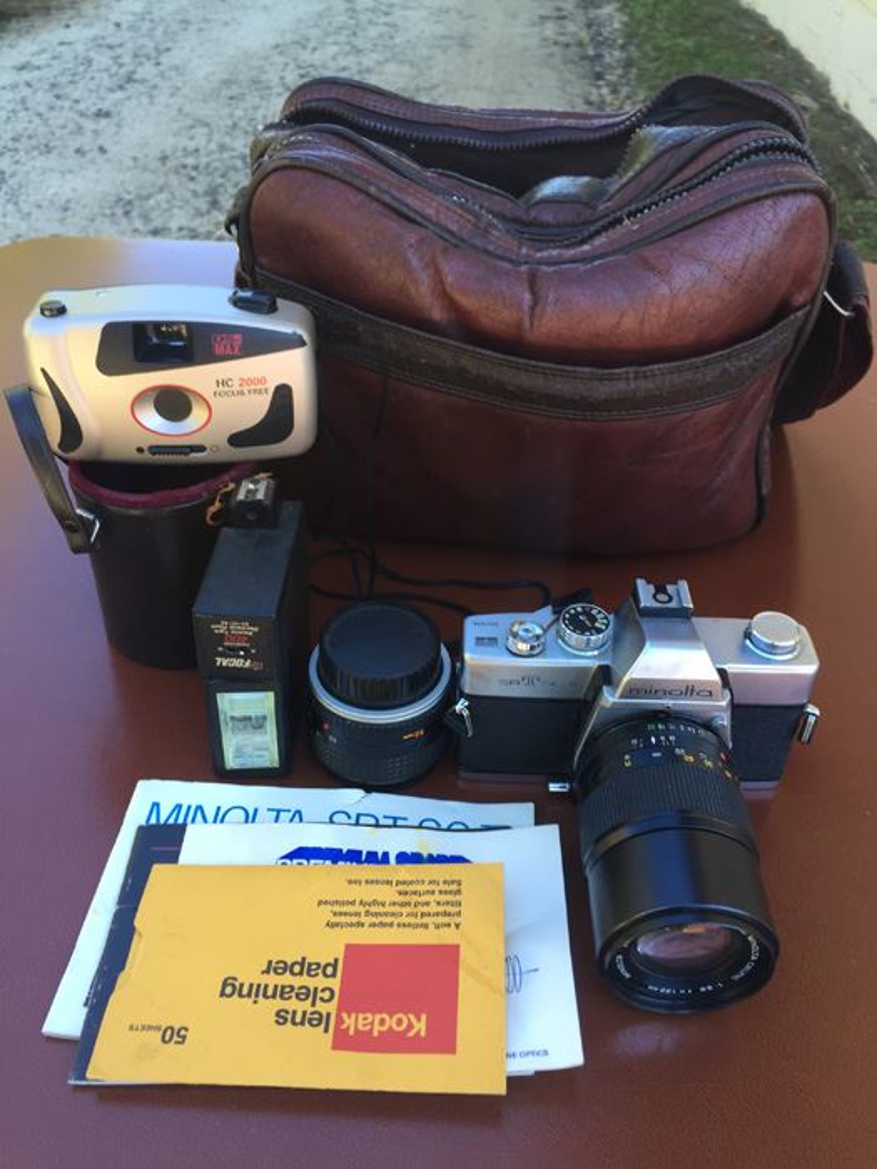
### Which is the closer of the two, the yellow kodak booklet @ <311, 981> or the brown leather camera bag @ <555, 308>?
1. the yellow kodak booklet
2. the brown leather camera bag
1.

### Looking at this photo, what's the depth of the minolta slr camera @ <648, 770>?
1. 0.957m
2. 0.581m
2.

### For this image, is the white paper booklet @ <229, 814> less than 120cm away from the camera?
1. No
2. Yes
2.

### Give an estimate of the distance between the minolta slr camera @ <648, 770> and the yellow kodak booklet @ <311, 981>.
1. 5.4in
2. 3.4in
1.

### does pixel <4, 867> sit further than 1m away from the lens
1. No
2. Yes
1.

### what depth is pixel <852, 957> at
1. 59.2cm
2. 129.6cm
1.

